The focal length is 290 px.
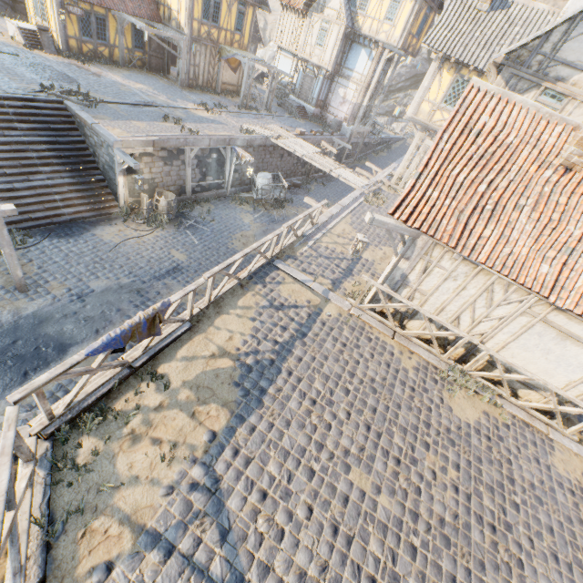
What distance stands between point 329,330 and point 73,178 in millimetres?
13224

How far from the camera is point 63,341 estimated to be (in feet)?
28.8

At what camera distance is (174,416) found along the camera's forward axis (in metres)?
5.15

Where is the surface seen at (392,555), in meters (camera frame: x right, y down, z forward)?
(1.62, 4.24, 4.69)

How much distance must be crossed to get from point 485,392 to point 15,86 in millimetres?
21516

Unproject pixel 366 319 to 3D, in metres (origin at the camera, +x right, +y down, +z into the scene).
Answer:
(2.24, 0.83, 8.69)

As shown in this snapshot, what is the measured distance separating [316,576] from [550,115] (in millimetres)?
10899

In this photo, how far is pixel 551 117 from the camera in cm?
727

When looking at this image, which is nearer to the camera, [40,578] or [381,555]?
[40,578]

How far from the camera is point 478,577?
4836 mm

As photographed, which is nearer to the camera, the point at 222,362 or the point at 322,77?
the point at 222,362

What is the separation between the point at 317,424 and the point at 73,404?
4.27 m

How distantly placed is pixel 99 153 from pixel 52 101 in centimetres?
299

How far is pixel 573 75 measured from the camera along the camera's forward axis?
10.5 metres

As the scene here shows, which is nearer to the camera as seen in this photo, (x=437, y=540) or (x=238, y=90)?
(x=437, y=540)

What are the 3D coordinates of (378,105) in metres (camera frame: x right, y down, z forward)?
(8.01, -17.14, 26.83)

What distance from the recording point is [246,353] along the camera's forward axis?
6.56 meters

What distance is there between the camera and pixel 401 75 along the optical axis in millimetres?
50125

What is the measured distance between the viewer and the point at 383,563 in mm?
4570

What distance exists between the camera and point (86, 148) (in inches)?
531

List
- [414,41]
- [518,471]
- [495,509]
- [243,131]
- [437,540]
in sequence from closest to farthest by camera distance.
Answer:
1. [437,540]
2. [495,509]
3. [518,471]
4. [243,131]
5. [414,41]

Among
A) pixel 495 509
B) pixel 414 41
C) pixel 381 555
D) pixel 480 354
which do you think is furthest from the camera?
pixel 414 41

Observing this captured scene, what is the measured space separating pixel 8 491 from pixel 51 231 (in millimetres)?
11728
